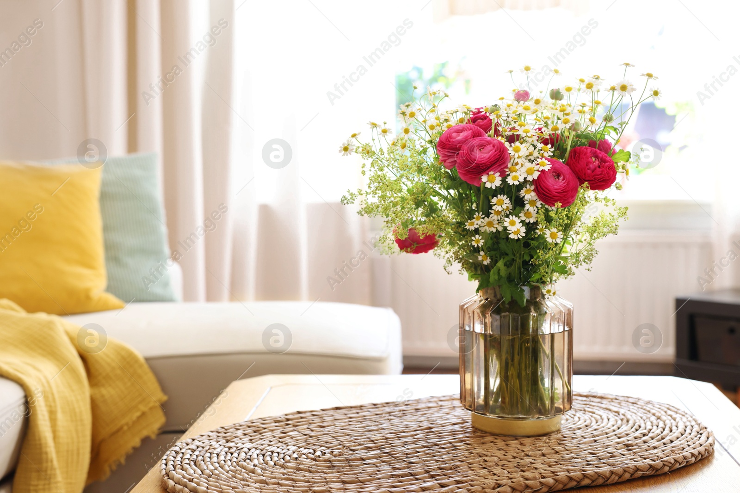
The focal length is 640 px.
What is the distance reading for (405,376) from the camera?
119 centimetres

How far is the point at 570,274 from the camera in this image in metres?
0.78

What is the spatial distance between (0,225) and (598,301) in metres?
2.25

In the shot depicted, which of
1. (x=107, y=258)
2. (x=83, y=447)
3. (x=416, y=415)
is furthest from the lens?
(x=107, y=258)

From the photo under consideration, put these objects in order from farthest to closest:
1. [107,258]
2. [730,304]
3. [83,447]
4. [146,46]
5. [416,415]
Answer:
[146,46]
[730,304]
[107,258]
[83,447]
[416,415]

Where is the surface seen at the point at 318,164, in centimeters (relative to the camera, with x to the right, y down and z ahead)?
(-23, -36, 281)

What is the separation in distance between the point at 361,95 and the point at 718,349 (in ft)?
5.69

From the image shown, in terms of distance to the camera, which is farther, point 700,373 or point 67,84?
point 67,84

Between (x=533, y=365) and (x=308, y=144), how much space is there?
7.14ft

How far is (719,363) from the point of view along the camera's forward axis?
2375 mm

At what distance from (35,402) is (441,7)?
7.36ft

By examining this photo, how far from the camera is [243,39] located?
2.81 metres

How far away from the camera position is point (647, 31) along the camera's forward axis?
271cm

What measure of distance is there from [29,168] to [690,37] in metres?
2.50

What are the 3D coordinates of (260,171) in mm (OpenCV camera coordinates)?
(-496, -340, 2877)

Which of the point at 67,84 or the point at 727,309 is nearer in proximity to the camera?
the point at 727,309

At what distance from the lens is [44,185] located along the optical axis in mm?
1770

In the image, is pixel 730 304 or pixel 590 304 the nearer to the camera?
pixel 730 304

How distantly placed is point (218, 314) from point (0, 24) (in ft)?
6.89

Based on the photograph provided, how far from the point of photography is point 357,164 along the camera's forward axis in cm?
280

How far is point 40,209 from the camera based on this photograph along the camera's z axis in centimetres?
173

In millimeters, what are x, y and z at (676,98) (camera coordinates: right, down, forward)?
(1339, -647, 2785)

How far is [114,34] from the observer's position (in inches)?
106
